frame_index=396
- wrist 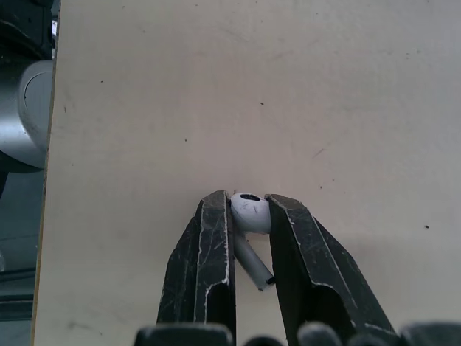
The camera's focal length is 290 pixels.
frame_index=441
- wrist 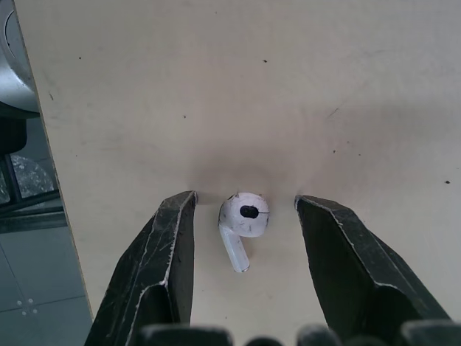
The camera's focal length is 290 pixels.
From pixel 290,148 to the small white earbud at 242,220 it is 1.1 inches.
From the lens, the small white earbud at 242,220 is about 3.8 inches away.
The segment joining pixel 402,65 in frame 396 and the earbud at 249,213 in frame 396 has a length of 3.2 inches.
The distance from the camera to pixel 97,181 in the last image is 3.8 inches.
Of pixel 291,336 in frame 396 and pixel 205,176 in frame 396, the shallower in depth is pixel 291,336 in frame 396.
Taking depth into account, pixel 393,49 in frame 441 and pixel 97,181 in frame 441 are 4.0 inches apart.
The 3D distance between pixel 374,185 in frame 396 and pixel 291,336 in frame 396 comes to 2.4 inches.
